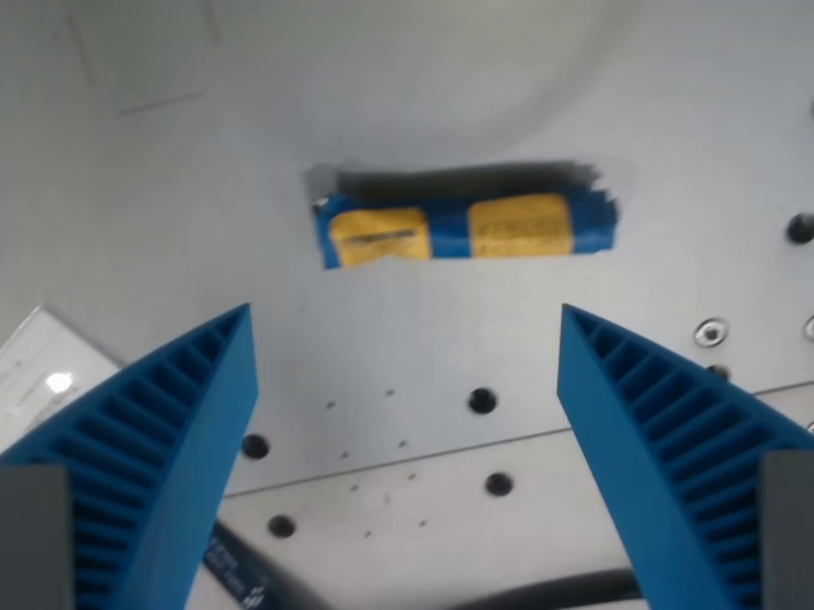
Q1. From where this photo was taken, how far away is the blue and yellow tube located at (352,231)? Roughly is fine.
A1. 15 in.

